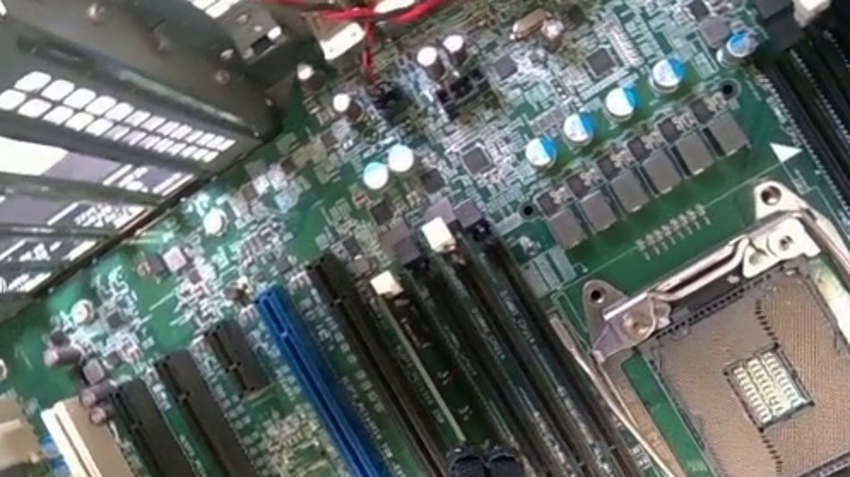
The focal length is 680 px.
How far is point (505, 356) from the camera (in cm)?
20.2
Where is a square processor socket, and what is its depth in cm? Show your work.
Position in the image: (768, 380)
Endpoints: (716, 298), (824, 476)
Size in pixels = √((824 - 716)² + (476 - 298)²) = 208 px
True size ≈ 5.9 cm
Depth = focal length × true size / size in pixels = 680 × 5.9 / 208 = 19.3 cm
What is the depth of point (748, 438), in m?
0.193
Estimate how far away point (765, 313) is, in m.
0.191
